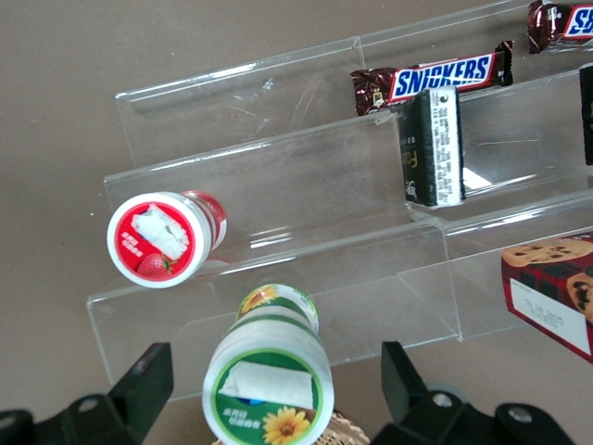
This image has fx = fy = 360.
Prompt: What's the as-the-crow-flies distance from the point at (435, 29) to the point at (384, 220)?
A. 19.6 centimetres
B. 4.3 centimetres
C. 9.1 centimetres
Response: A

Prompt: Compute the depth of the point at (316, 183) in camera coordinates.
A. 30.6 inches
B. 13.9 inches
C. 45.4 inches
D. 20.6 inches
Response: B

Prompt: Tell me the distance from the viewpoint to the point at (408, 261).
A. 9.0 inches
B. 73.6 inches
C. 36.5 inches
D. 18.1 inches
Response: A

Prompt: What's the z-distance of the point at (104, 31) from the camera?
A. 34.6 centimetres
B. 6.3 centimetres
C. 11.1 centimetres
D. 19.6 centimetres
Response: A

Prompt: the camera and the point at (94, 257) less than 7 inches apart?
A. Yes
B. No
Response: B

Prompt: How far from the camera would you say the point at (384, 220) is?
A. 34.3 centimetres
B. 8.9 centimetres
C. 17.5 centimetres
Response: A

